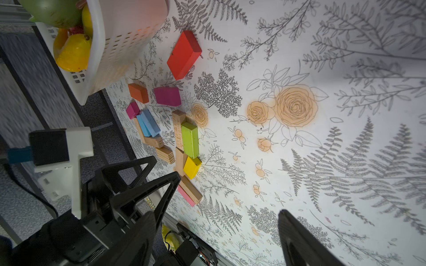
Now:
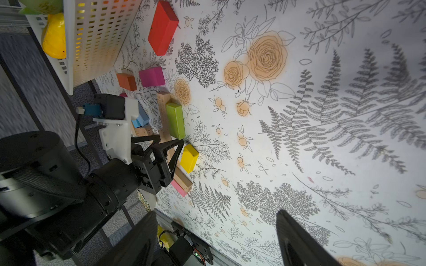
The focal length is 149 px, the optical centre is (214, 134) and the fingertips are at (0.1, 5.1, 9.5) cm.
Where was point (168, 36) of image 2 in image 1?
[190, 64]
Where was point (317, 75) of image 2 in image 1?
[347, 135]
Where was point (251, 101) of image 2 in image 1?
[274, 140]
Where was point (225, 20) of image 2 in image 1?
[254, 63]
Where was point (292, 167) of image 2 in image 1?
[310, 205]
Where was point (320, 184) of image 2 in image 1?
[337, 226]
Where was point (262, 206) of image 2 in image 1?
[274, 231]
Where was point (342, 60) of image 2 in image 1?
[375, 127]
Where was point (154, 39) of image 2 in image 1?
[174, 64]
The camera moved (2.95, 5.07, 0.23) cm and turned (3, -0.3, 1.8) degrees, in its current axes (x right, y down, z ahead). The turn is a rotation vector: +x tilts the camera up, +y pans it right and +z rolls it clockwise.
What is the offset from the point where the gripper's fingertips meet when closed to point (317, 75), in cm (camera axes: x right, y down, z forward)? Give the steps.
Match in image 1: (347, 135)
Lens distortion: small, but non-square pixels can throw off triangulation
Depth by eye ≈ 12.8 cm
Right of the camera ≈ 8.8 cm
Down from the camera ≈ -4.7 cm
Offset = (right, down, depth) - fingertips = (8.8, -4.7, 12.8) - (0.1, 5.1, 9.5) = (8.7, -9.8, 3.3) cm
Between the fingers? no
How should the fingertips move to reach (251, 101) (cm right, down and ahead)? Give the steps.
Match in image 1: (274, 140)
Lens distortion: small
Without the rotation = (274, 140) rotated by (-3, 0.3, -1.8) degrees = (275, 146)
Shift in y = 146 - 101 = 45 px
Pixels from centre = 146 - 134 = 12 px
Depth = (focal length * move down - pixels from centre * move ahead) / shift = (149 * 5.07 - 12 * 0.23) / 45 = (755.43 - 2.76) / 45 = 752.67 / 45 = 16.7 cm
Right of the camera ≈ 4.1 cm
Down from the camera ≈ -3.4 cm
Offset = (right, down, depth) - fingertips = (4.1, -3.4, 16.7) - (0.1, 5.1, 9.5) = (4.0, -8.5, 7.2) cm
Between the fingers? no
